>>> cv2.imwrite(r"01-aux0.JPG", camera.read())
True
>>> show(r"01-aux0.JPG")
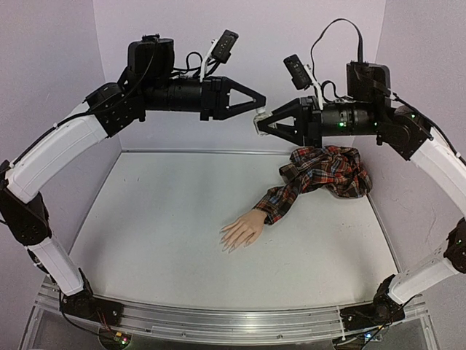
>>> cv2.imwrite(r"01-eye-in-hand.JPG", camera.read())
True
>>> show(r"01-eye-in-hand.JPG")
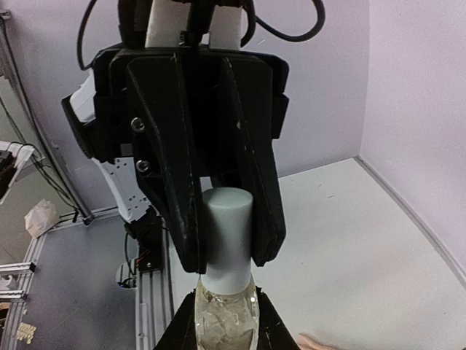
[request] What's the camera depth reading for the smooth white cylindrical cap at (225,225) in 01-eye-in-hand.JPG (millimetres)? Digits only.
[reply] 68
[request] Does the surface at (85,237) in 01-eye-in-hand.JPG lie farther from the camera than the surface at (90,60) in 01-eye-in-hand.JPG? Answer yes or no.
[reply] Yes.
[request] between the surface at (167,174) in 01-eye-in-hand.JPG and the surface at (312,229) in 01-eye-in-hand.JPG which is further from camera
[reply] surface at (312,229) in 01-eye-in-hand.JPG
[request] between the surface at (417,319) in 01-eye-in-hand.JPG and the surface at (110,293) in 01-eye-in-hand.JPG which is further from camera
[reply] surface at (110,293) in 01-eye-in-hand.JPG
